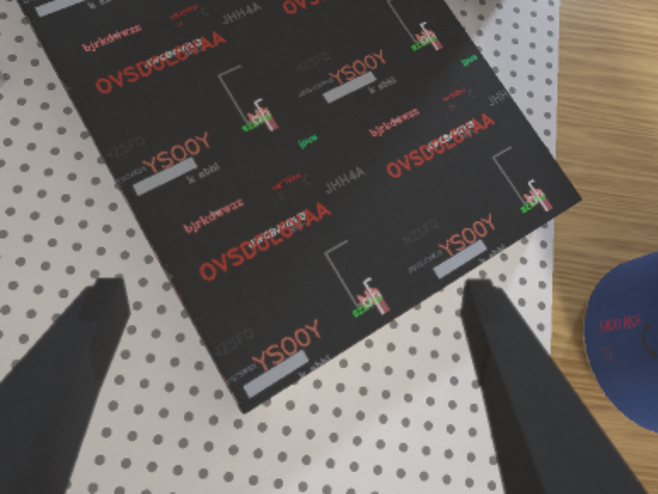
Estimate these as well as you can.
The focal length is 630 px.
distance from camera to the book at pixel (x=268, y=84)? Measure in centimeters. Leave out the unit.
21.5

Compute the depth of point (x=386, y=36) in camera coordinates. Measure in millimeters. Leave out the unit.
227

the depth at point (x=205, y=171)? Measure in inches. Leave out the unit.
8.0

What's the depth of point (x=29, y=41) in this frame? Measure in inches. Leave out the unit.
9.1

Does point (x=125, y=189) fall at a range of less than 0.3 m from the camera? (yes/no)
Yes.

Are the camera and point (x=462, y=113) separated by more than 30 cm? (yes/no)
No.

